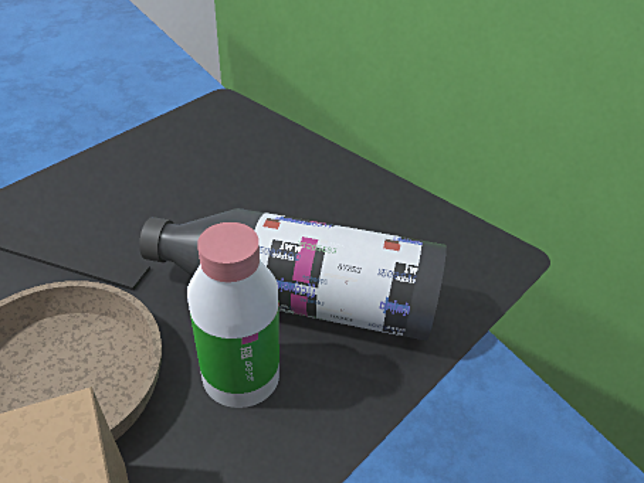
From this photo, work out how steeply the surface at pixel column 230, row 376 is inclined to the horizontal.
approx. 90 deg
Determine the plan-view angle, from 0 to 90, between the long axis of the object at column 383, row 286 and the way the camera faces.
approx. 80 deg
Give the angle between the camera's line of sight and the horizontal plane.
approx. 42 deg
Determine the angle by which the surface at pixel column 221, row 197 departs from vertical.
approx. 90 deg
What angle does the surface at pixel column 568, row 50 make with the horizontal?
approx. 90 deg
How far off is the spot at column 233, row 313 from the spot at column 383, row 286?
approx. 0.10 m
